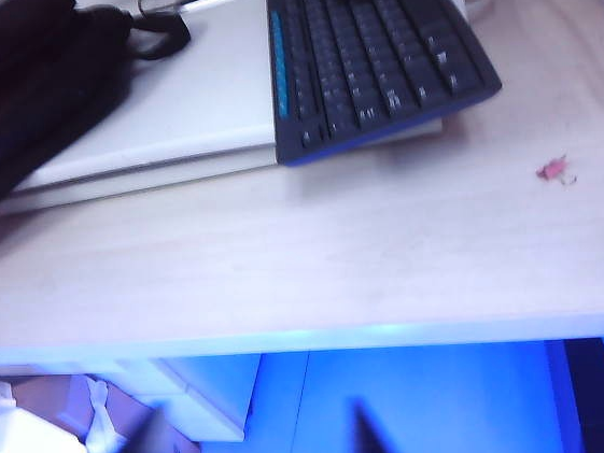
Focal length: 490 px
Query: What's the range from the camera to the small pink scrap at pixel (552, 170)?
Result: 32.0 cm
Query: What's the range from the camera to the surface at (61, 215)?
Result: 51.0 cm
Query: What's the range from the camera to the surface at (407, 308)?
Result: 28.9 cm
